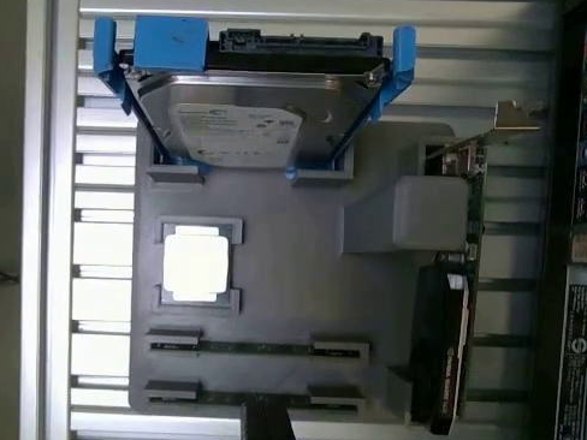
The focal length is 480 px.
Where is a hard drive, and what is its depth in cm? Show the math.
Location: (248, 100)
Endpoints: (111, 88), (390, 101)
Span in pixels = √((390 - 111)² + (101 - 88)²) = 279 px
Actual span ≈ 11.2 cm
Distance from the camera = focal length · actual span / span in pixels = 480 · 11.2 / 279 = 19.3 cm
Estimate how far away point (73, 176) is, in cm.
33.5
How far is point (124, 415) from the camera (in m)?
0.34
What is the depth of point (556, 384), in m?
0.31
